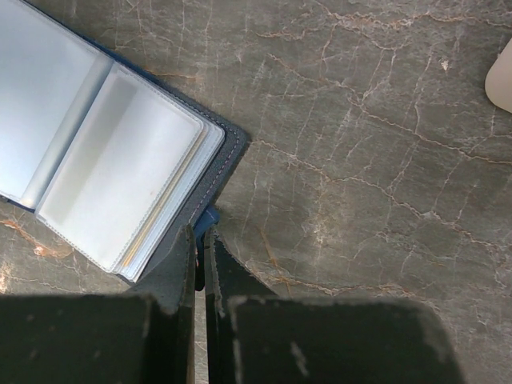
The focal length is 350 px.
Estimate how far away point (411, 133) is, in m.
0.16
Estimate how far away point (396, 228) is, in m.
0.16
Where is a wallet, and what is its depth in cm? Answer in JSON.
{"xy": [41, 122], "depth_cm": 18.4}
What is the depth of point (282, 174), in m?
0.17
